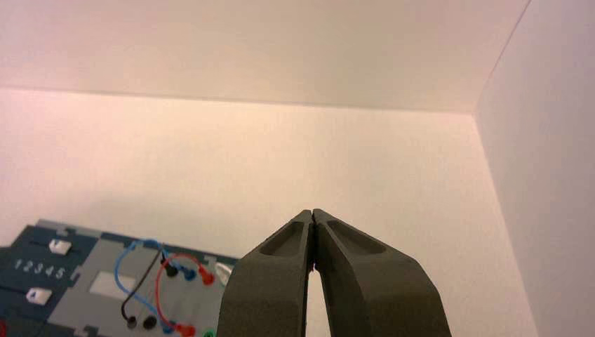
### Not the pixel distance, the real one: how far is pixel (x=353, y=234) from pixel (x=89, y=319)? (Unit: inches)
Just about 14.3 in.

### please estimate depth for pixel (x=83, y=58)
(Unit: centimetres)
That's 63.3 cm.

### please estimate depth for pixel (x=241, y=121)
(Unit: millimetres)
I'd say 633 mm.

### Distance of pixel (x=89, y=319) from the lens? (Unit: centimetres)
Looks like 32.7 cm.

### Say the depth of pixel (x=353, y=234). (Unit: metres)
It's roughly 0.106 m from the lens.

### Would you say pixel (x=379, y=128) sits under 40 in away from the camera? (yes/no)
yes

